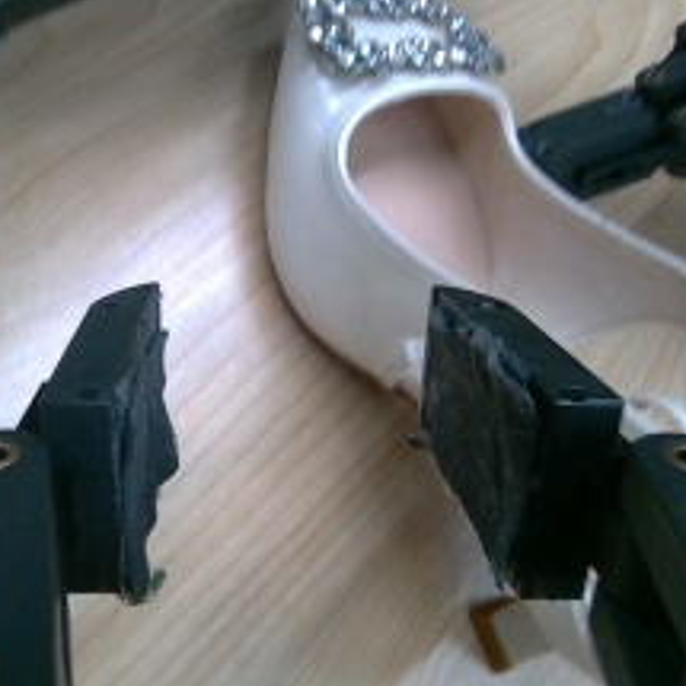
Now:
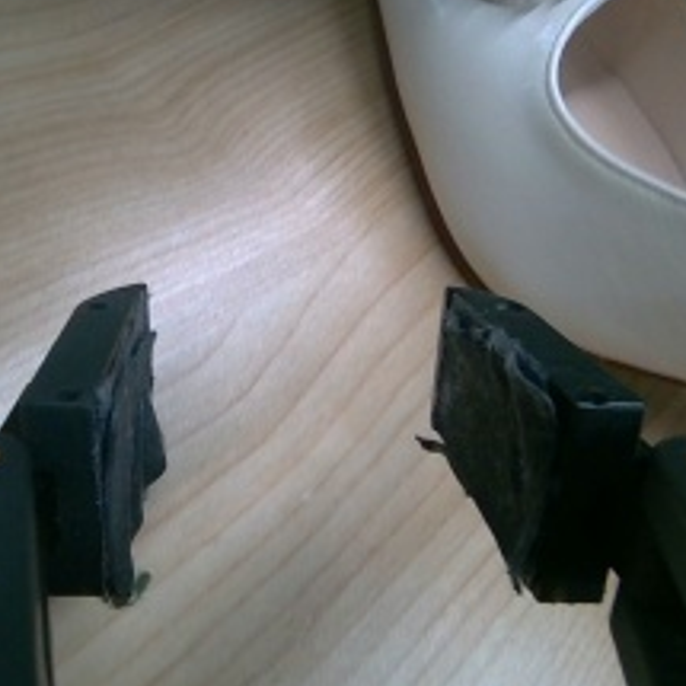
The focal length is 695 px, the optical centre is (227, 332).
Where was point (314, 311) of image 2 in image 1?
hidden
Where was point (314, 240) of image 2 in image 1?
hidden
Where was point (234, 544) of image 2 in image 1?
hidden
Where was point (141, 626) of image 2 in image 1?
out of view
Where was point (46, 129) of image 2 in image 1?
out of view
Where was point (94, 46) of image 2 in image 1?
out of view
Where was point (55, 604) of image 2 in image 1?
out of view
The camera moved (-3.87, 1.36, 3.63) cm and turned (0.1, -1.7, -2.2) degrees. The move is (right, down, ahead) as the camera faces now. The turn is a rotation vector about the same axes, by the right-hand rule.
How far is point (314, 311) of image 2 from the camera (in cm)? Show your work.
In image 1: hidden, so can't triangulate
Estimated depth ≈ 14.4 cm
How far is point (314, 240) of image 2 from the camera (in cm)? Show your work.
In image 1: hidden, so can't triangulate
Estimated depth ≈ 15.1 cm
